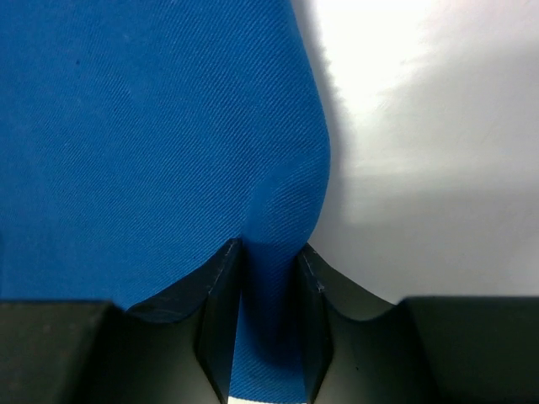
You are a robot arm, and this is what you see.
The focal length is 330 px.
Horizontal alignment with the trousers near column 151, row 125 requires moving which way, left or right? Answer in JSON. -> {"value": "left"}
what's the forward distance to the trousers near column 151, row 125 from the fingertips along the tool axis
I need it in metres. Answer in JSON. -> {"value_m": 0.041}
